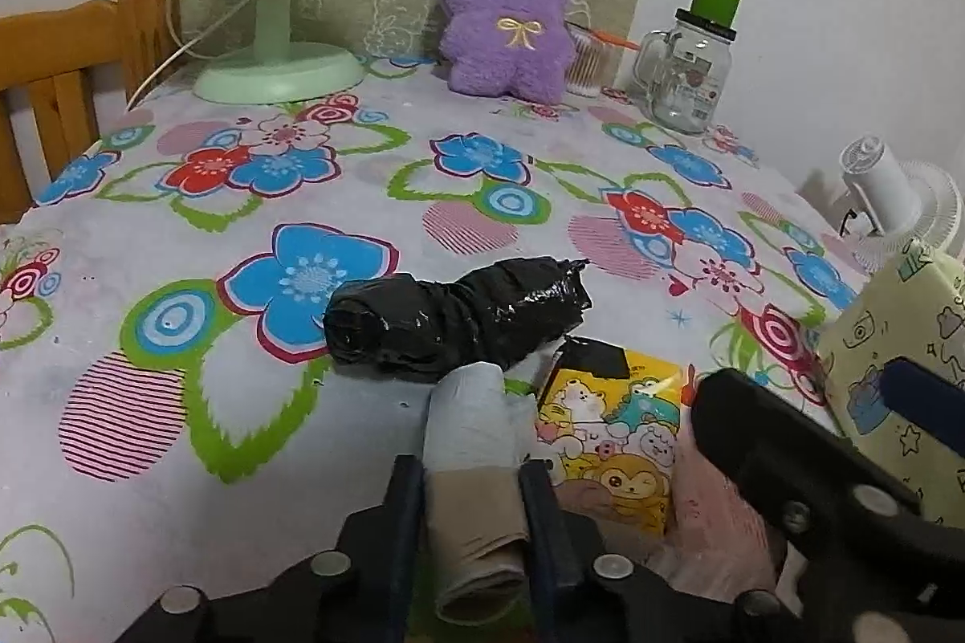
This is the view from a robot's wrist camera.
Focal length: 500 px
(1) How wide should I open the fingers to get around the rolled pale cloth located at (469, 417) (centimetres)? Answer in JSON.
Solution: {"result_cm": 2.2}
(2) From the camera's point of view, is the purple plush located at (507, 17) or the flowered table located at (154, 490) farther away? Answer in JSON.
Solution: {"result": "purple plush"}
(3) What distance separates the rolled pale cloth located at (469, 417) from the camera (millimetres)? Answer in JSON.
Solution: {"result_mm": 131}
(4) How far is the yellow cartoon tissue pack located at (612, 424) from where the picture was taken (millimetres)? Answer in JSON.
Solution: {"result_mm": 153}
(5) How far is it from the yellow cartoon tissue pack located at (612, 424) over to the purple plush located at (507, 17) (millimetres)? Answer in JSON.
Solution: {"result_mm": 418}
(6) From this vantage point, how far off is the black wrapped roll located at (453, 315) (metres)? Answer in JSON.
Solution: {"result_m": 0.171}
